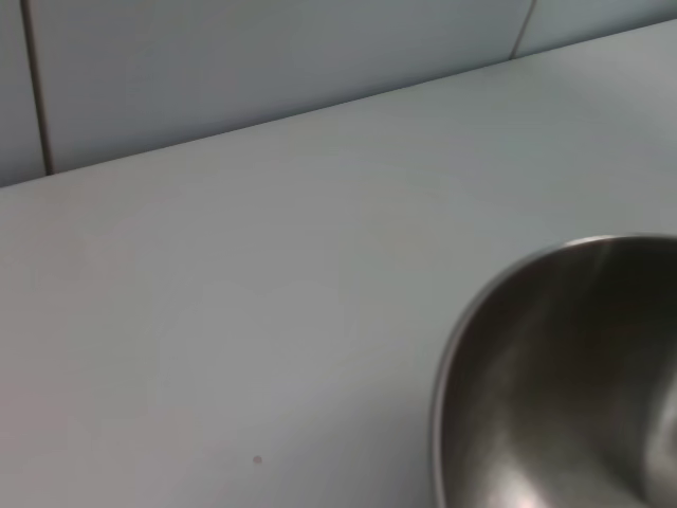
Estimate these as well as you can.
1. In this picture, how far from the camera is point column 493, row 223? Roughly is fine.
about 0.40 meters
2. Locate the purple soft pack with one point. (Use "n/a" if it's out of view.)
n/a
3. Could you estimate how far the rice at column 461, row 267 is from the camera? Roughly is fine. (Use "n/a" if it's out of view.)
n/a
